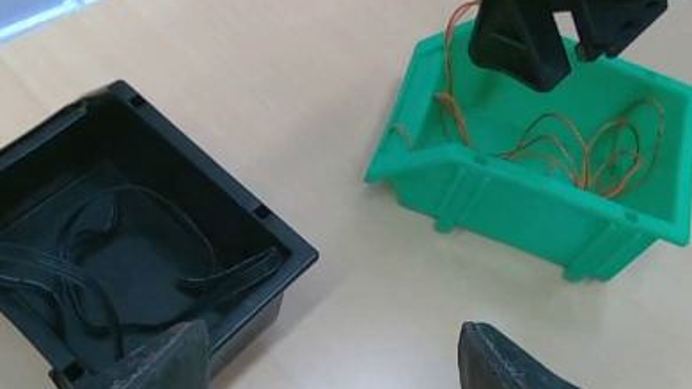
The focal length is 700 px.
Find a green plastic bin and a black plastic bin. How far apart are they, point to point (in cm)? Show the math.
Green plastic bin: at (526, 205), depth ≈ 39.7 cm
Black plastic bin: at (100, 208), depth ≈ 40.0 cm
Gap across the image ≈ 24.5 cm
Depth gap = 40.0 - 39.7 = 0.3 cm
Total distance = √(gap across the image² + depth gap²) = √(24.5² + 0.3²) = 24.5 cm
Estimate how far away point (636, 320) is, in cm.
43.9
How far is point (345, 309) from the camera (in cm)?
40.5
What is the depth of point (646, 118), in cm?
44.1
